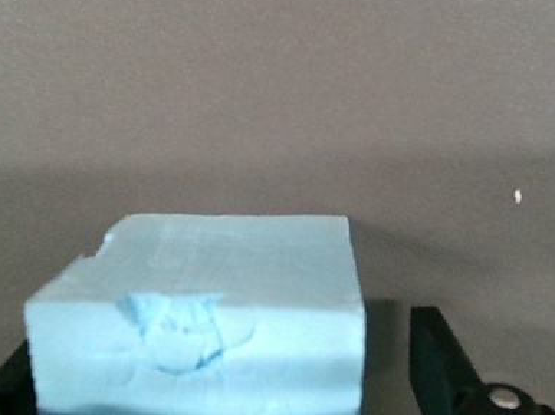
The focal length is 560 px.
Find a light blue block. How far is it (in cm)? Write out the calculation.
Location: (200, 346)
Edges: (30, 343), (364, 343)
Span in pixels = 364 - 30 = 334 px
Physical span ≈ 6.0 cm
Depth = focal length * physical span / span in pixels = 560 * 6.0 / 334 = 10.1 cm
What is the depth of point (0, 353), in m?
0.16
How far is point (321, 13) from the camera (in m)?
0.14
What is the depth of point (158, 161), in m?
0.15
